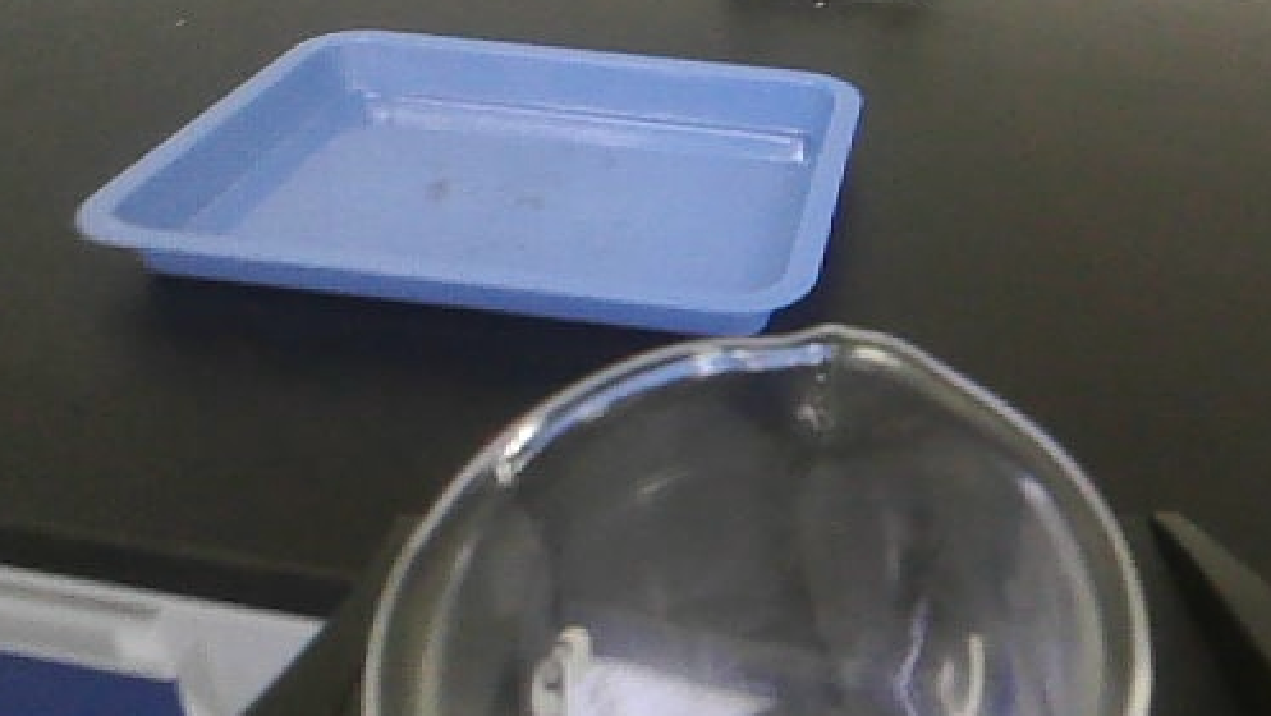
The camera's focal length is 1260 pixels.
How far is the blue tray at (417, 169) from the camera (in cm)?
61.1
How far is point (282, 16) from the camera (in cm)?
85.9
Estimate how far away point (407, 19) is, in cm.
86.2
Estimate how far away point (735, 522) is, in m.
0.12
